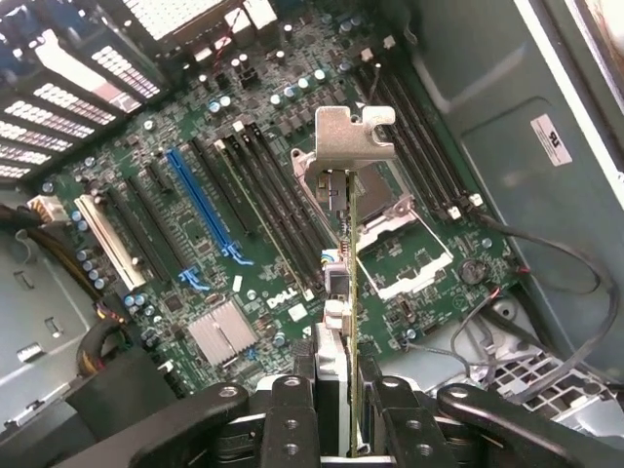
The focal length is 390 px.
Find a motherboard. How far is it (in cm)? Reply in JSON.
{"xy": [202, 224], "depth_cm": 32.2}
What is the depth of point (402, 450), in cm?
7.5
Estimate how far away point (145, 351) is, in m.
0.305
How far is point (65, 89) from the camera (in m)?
0.235
